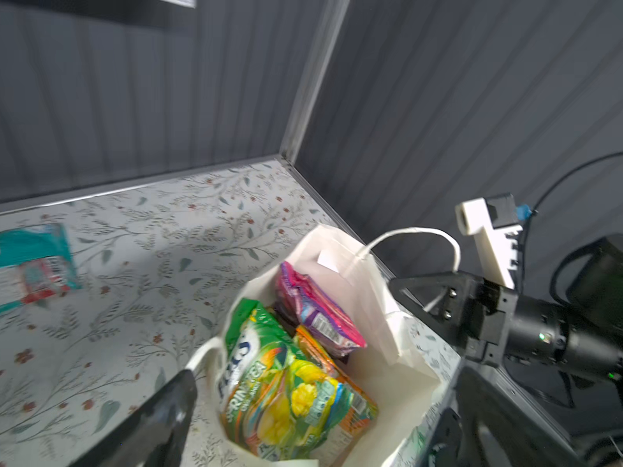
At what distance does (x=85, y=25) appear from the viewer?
1.296 feet

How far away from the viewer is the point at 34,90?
1.345 ft

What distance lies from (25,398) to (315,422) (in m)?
0.350

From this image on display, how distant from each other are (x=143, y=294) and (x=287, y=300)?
28.5 cm

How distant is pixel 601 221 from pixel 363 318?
45.7 centimetres

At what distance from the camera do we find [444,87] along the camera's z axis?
1.701 feet

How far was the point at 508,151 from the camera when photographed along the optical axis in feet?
1.565

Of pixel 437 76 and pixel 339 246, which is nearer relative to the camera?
pixel 339 246

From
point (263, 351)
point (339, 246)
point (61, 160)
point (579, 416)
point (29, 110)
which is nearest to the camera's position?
point (263, 351)

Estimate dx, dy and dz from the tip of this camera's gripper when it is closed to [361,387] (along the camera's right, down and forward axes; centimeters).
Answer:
(6.1, 13.3, 23.9)

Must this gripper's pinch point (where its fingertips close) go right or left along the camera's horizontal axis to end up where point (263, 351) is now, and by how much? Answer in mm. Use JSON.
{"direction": "left", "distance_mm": 53}

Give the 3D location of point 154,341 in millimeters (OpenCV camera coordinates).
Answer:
(-235, 152, 408)

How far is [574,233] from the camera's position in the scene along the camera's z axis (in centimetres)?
44.7

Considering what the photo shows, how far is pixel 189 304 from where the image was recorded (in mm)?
459

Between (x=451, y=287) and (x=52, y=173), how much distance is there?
2.197 ft

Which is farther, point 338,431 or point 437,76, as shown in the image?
point 437,76

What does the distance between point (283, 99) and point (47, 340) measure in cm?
66.6

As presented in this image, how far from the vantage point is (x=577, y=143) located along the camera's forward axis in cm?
40.9

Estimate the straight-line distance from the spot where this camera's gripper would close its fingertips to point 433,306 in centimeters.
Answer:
21.3

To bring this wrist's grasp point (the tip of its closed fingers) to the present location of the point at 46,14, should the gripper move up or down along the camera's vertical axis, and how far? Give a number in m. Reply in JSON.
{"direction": "up", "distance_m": 0.321}

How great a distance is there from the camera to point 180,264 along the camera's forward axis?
0.499m

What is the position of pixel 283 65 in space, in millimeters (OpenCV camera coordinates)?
(-69, -391, 660)

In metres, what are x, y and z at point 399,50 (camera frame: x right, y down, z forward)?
(0.192, -0.370, 0.559)

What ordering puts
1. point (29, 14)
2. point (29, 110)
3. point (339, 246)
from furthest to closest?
point (29, 110) > point (29, 14) > point (339, 246)

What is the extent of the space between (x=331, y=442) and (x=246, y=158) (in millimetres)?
700

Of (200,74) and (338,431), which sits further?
(200,74)

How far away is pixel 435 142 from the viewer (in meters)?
0.563
